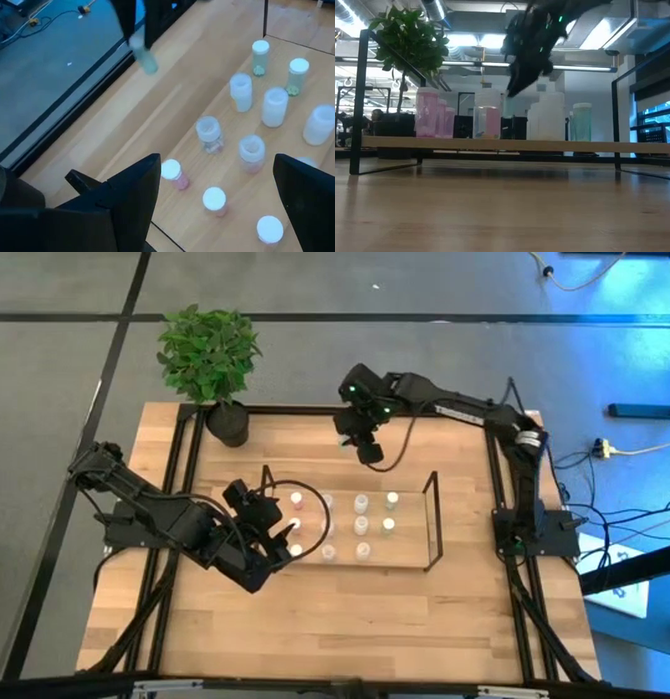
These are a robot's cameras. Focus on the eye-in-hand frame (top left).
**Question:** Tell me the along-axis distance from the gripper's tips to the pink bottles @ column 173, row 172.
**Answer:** approximately 15.2cm

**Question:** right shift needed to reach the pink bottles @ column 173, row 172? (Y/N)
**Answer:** N

